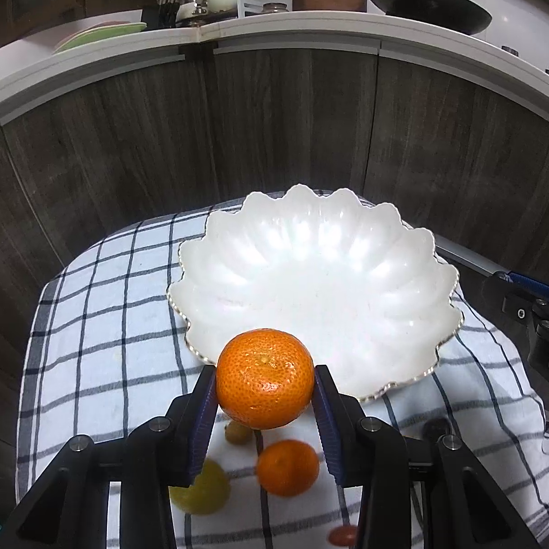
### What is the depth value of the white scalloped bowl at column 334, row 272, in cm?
Around 32.8 cm.

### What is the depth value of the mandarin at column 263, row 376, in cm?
Around 10.0 cm.

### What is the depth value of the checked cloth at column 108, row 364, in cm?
Around 26.3 cm.

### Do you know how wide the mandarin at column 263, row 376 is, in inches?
The mandarin at column 263, row 376: about 1.5 in.

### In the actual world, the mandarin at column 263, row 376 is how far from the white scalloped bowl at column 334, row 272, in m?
Straight line: 0.252 m.

